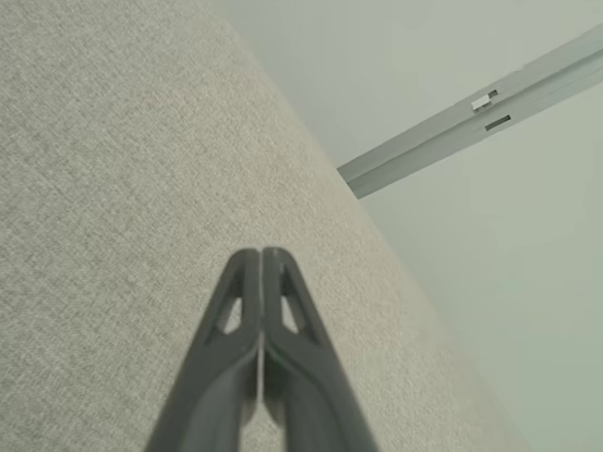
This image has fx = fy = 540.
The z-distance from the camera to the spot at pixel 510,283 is 93.6 centimetres.
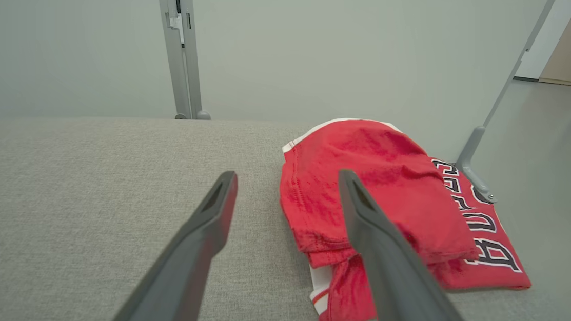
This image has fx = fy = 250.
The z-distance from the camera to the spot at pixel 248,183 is 29.2 centimetres.
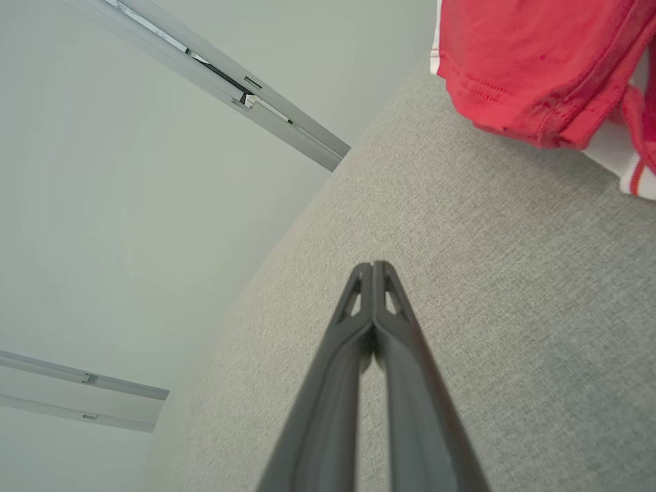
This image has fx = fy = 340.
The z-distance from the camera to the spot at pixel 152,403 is 117.2 centimetres.
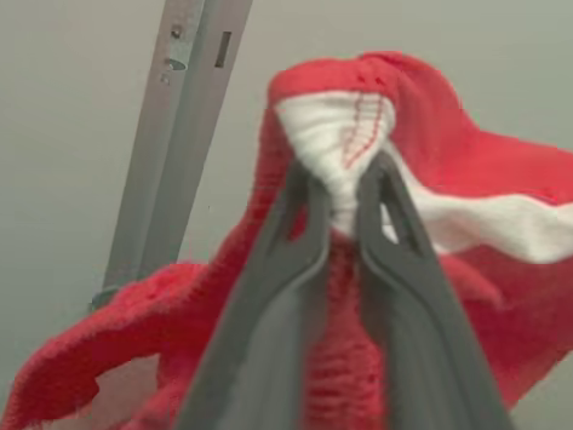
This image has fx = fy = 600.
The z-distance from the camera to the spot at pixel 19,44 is 48.7 centimetres.
